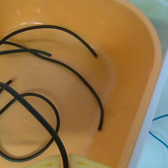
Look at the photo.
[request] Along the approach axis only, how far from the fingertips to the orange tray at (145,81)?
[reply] 50 mm
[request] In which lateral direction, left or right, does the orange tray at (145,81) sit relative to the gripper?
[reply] Right
